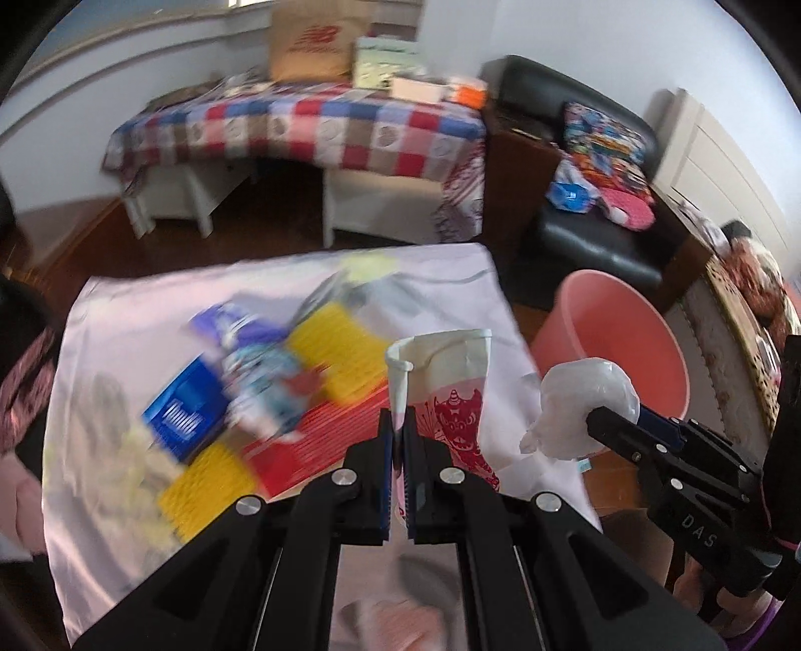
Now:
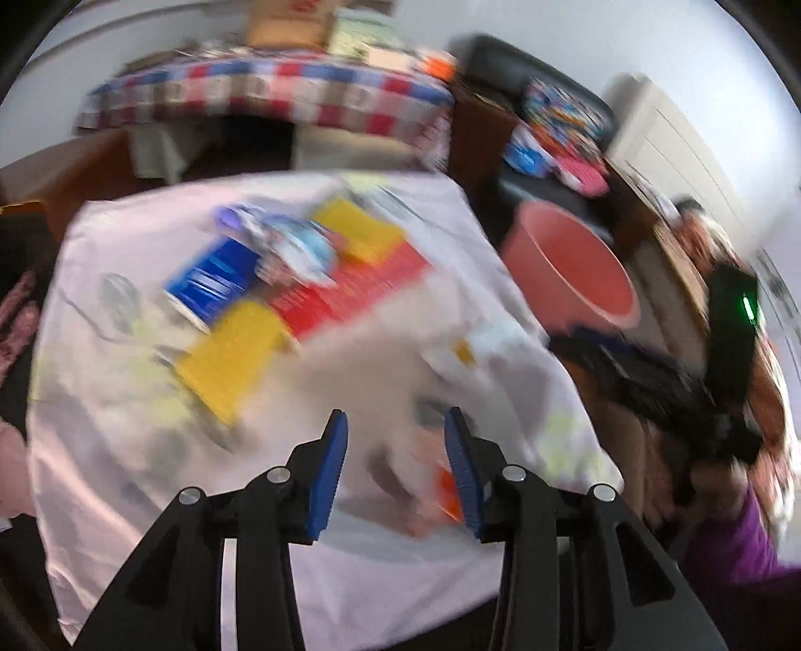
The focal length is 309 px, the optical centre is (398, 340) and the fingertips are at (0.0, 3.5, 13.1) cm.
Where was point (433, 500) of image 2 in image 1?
out of view
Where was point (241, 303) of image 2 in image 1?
[213, 444]
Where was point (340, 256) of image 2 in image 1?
[315, 398]
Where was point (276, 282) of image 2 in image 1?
[245, 429]
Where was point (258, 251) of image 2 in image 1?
[225, 389]
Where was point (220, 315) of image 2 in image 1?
[196, 451]
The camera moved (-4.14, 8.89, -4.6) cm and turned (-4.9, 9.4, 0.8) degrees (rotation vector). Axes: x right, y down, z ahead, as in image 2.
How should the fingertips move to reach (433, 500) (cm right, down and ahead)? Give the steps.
In image 1: out of view, so can't triangulate
Estimated depth: about 15.3 cm
Right of the camera: about 2.0 cm
Down from the camera: about 8.8 cm
From the fingertips = (right, down, depth) - fingertips = (2.0, 8.8, 15.3) - (0.0, 3.5, 13.1) = (2.0, 5.3, 2.2) cm
Is that point where the fingertips would close? no
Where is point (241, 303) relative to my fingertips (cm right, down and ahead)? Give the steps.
In image 1: (213, 444)
Lens distortion: too large to triangulate
Estimated depth: about 21.1 cm
Right of the camera: about -11.8 cm
Down from the camera: about -2.8 cm
From the fingertips = (right, down, depth) - fingertips = (-11.8, -2.8, 21.1) - (0.0, 3.5, 13.1) = (-11.8, -6.3, 8.0) cm
Is that point where the fingertips would close? no
